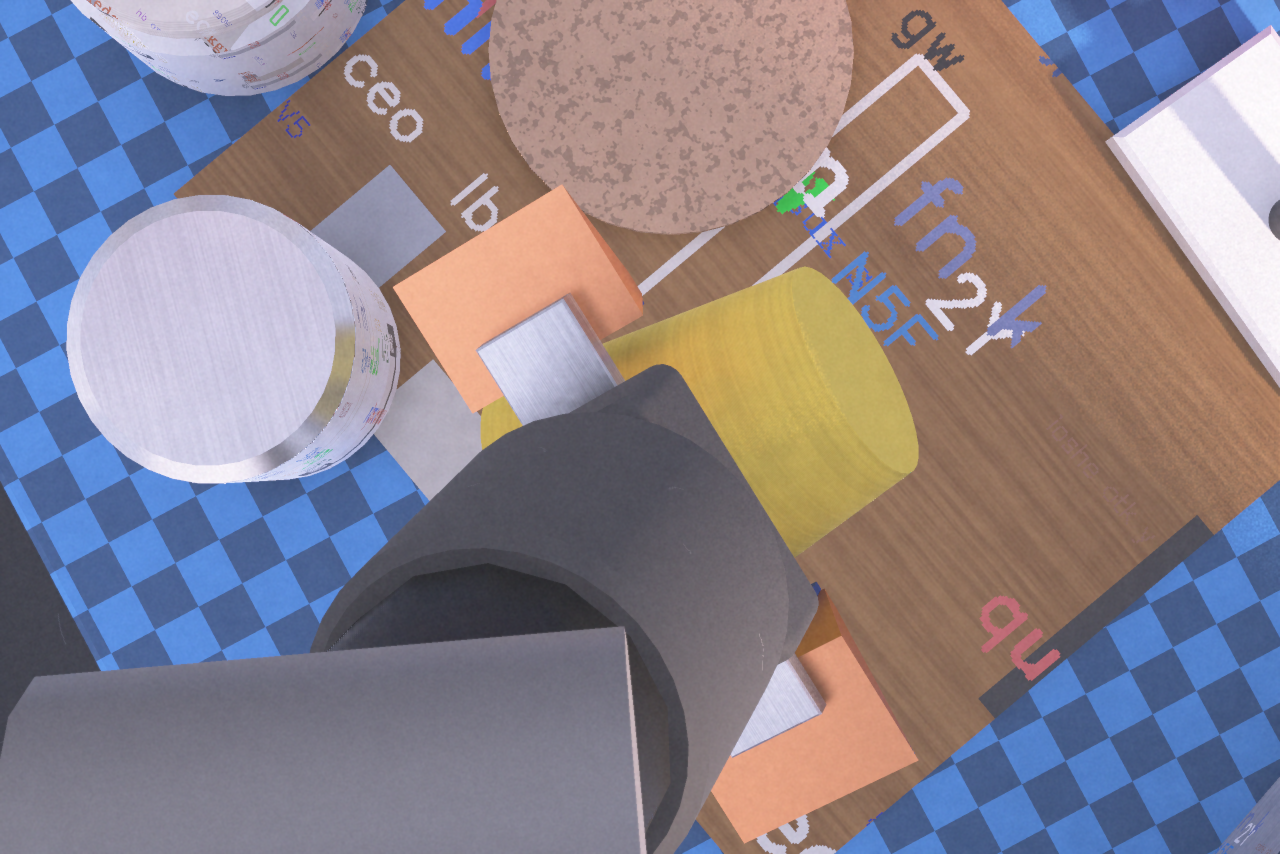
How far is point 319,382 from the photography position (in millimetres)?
595

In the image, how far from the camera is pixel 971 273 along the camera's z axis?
2.353 feet

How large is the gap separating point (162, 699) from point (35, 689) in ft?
0.07

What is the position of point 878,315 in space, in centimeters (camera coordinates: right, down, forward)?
(6.5, -3.0, 71.7)

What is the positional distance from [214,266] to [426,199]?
0.13 meters

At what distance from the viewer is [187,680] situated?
14.72 inches

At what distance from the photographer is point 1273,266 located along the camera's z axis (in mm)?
702

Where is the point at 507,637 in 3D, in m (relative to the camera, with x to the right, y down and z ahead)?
(-0.019, 0.031, 0.381)

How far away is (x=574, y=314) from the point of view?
53.2cm

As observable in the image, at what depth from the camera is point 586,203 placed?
0.71m

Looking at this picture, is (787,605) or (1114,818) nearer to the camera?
(787,605)

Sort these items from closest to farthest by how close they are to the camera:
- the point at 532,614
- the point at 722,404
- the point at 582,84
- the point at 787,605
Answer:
the point at 532,614
the point at 787,605
the point at 722,404
the point at 582,84

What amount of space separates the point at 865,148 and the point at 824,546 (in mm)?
109

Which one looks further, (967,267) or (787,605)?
(967,267)

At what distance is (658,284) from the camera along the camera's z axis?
2.353 ft

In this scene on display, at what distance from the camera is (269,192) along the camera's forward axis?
0.72 meters

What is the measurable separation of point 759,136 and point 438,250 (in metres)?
0.09
